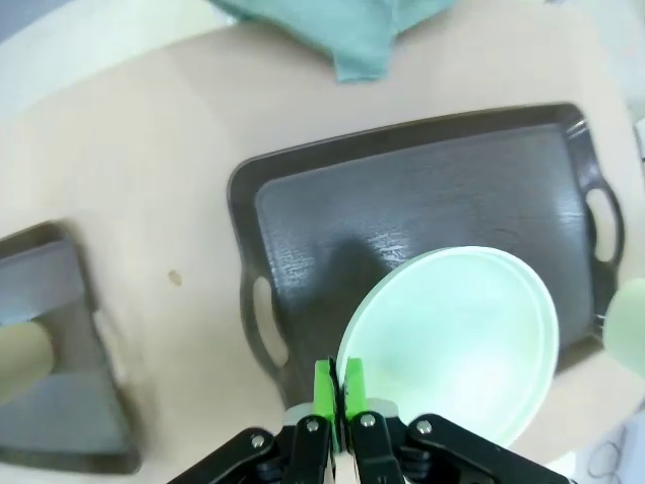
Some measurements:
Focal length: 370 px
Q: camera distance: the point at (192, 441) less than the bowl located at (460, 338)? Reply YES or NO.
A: NO.
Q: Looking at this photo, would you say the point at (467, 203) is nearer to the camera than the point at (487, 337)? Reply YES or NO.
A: NO.
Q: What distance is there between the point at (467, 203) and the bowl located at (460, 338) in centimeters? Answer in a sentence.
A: The segment joining the point at (467, 203) and the bowl located at (460, 338) has a length of 22.1cm.
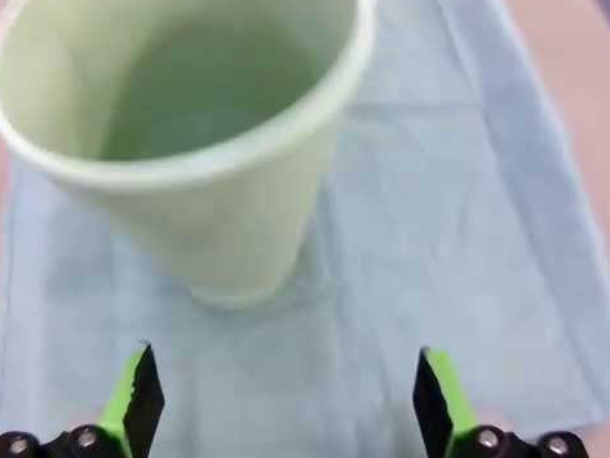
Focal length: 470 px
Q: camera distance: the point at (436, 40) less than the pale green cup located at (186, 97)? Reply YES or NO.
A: NO.
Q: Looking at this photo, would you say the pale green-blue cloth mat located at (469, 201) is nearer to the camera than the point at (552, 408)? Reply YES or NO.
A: NO.
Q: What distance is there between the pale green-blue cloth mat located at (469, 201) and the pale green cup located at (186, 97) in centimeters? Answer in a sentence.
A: The segment joining the pale green-blue cloth mat located at (469, 201) and the pale green cup located at (186, 97) has a length of 16.1cm.
